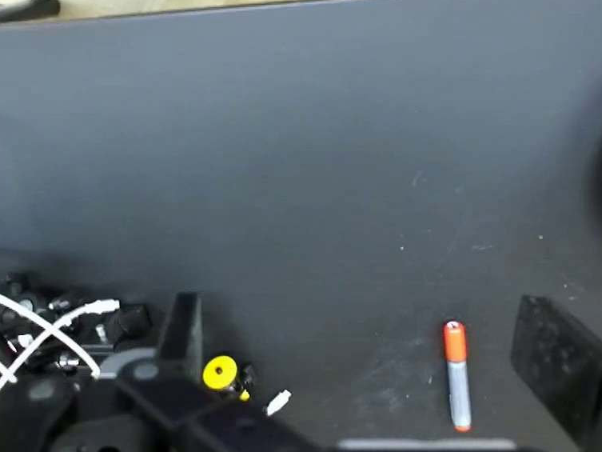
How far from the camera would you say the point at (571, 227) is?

Around 538mm.

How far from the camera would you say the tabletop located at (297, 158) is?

Around 503mm.

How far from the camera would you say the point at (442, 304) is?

Around 568mm.

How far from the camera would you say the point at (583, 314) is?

Around 578mm.

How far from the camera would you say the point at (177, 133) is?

Around 490mm.

